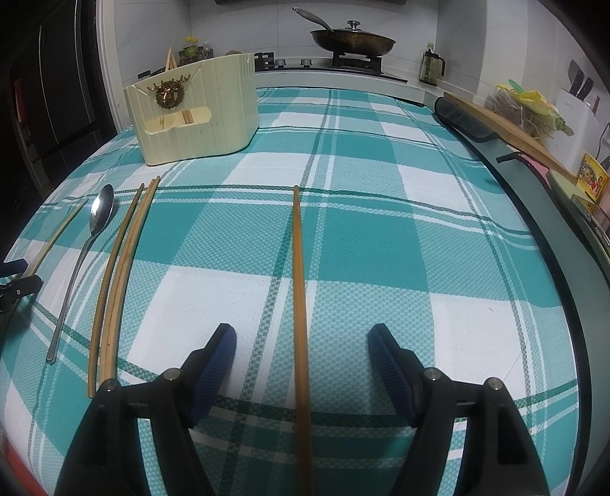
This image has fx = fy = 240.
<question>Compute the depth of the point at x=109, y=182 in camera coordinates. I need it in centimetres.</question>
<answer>24.5 centimeters</answer>
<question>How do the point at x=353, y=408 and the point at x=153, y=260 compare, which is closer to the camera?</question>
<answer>the point at x=353, y=408</answer>
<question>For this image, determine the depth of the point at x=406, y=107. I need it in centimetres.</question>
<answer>44.9 centimeters</answer>
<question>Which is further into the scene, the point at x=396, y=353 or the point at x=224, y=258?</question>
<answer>the point at x=224, y=258</answer>
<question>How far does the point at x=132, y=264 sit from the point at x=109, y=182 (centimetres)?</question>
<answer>21.6 centimeters</answer>
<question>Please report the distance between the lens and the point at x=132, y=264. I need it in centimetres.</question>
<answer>14.9 centimeters</answer>
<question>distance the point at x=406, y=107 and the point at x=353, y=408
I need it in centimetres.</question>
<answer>63.0 centimeters</answer>
